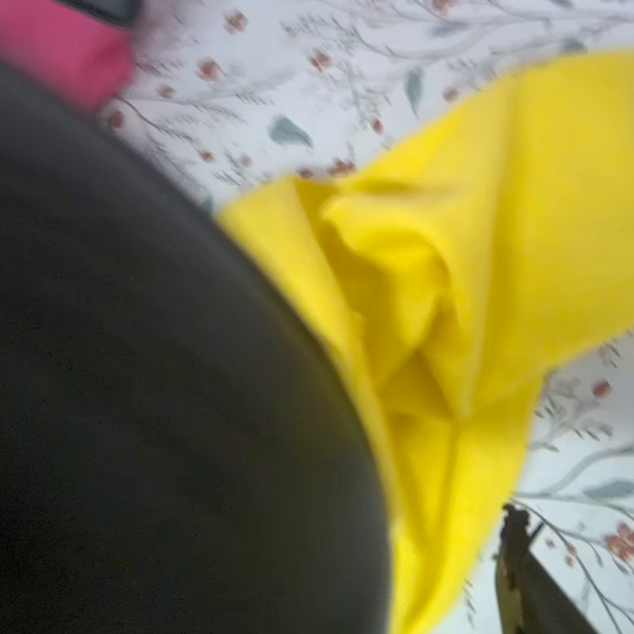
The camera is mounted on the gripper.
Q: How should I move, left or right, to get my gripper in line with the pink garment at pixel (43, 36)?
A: Left.
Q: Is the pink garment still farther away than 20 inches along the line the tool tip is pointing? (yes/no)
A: No.
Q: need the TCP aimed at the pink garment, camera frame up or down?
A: Up.
